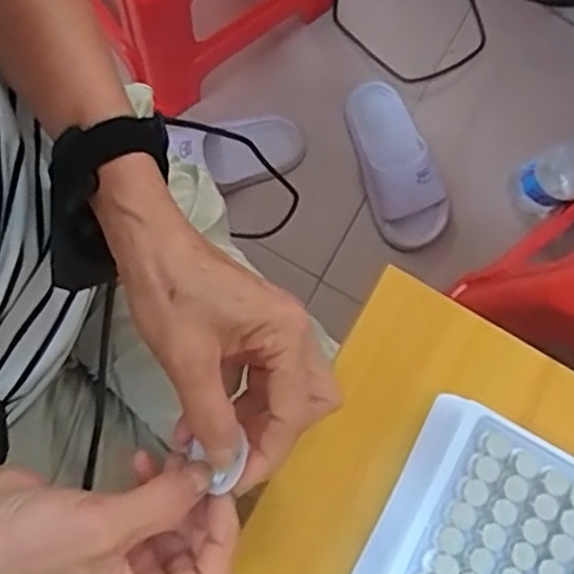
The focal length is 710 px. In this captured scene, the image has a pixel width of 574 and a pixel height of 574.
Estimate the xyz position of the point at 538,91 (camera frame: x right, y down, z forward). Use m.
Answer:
(0.355, -0.278, 0.984)

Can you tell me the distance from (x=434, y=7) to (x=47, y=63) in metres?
0.754

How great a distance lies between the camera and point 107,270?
0.363m

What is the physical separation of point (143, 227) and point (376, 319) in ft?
0.507

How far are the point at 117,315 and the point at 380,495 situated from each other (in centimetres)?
19.0

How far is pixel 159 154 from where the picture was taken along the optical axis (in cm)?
32.5

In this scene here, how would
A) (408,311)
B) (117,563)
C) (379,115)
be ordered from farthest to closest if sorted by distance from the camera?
(379,115), (408,311), (117,563)

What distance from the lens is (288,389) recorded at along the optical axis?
30.7 cm

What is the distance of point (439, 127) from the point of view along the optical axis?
3.122ft

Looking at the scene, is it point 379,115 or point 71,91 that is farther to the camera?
point 379,115

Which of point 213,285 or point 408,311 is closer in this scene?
point 213,285

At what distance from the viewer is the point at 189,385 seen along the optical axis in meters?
0.298

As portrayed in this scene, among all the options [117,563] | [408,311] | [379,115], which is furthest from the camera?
[379,115]

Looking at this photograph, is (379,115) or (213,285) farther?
(379,115)

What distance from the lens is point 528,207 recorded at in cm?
94.3

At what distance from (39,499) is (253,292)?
4.62 inches

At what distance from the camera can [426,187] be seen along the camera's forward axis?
863mm

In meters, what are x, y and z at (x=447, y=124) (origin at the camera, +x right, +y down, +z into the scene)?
(0.219, -0.224, 0.953)

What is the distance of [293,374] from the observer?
30.6cm

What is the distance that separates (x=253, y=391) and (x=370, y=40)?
710 mm

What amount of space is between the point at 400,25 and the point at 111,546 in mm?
824

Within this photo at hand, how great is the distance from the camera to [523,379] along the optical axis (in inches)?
16.11

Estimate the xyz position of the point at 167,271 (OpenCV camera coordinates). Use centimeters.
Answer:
(-5.0, -0.7, 29.7)
